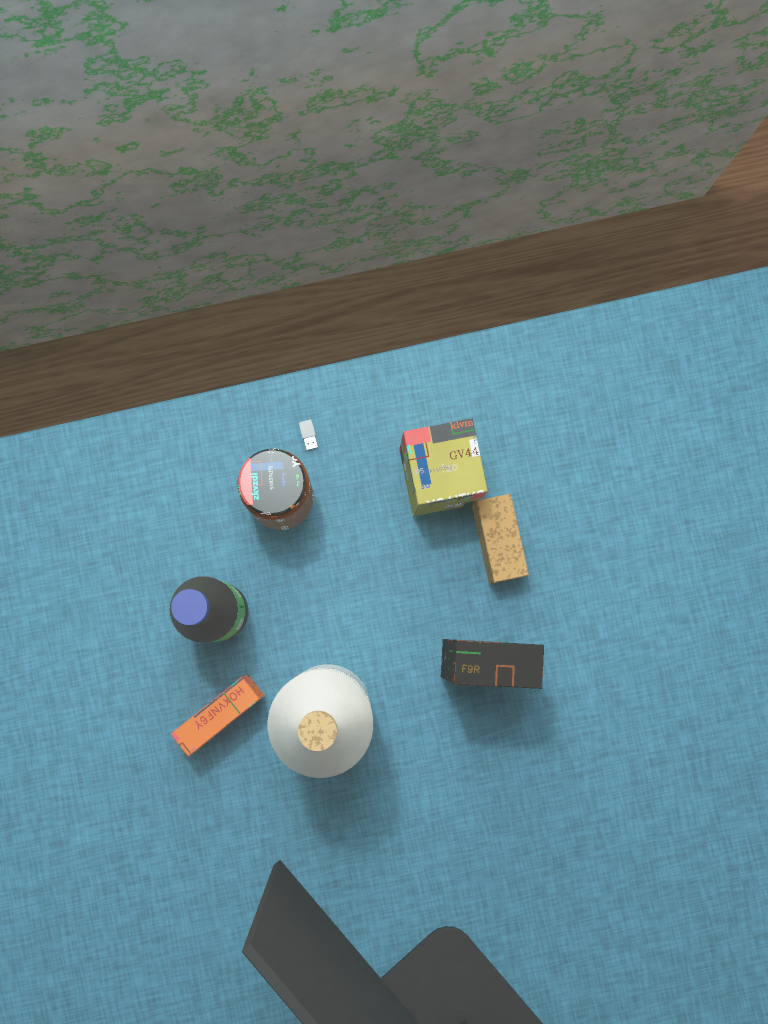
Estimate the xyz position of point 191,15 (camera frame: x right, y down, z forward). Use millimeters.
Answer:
(-169, -436, 1125)

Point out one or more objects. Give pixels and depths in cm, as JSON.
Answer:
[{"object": "USB stick", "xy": [308, 434], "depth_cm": 131.3}, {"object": "box", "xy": [217, 714], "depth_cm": 122.1}]

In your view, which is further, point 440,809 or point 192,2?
point 440,809

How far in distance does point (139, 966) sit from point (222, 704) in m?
0.284

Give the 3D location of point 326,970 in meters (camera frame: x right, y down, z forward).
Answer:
(-0.046, 0.367, 1.024)

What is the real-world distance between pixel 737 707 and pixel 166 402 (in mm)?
663

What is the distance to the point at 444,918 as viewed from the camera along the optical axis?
4.196 feet

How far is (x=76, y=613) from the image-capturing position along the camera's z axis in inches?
51.19

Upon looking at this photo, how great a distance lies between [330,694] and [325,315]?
110.3 centimetres

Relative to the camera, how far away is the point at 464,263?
2050 mm

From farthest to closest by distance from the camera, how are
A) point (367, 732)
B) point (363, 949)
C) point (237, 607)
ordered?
point (363, 949) → point (237, 607) → point (367, 732)

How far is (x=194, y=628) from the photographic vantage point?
1.131 m

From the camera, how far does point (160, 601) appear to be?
1303 millimetres

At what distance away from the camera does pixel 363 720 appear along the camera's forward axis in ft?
3.448

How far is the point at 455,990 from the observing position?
126.3cm

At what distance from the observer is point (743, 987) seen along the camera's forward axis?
1278 millimetres

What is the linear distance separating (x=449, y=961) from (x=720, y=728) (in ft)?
1.176

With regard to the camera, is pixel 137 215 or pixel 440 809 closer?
pixel 440 809
